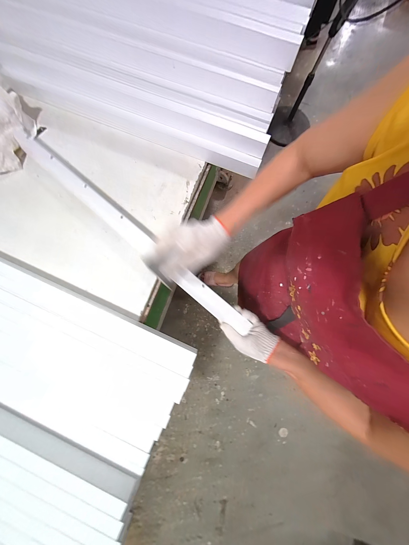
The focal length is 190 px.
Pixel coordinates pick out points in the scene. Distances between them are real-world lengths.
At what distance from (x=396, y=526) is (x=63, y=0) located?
2696 mm

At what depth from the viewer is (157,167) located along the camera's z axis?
21.01 inches

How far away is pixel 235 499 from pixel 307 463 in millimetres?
468

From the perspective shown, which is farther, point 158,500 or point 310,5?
point 158,500

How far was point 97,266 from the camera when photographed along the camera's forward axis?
48.4 centimetres

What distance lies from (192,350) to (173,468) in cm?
116.7

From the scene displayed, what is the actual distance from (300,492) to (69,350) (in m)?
1.58

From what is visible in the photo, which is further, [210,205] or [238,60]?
[210,205]

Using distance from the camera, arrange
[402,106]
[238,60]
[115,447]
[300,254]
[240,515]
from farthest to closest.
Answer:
1. [240,515]
2. [238,60]
3. [115,447]
4. [300,254]
5. [402,106]

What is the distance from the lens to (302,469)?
113.5 cm

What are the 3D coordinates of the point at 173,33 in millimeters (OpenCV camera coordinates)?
(-70, -547, 436)

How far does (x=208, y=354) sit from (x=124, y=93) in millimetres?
1245

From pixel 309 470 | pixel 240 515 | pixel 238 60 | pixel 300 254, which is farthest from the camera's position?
pixel 309 470

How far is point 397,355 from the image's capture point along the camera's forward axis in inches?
6.63

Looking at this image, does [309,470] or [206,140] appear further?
[309,470]

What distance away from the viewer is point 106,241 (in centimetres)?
49.1

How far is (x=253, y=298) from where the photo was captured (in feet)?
1.87

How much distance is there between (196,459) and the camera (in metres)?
1.09

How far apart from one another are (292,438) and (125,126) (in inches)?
67.54

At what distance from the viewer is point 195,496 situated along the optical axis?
1.05 meters

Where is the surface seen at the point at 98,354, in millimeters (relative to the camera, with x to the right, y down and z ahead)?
(-222, 172, 399)

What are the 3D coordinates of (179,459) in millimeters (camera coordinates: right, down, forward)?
(-140, 1073, 1089)

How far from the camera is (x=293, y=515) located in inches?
42.98
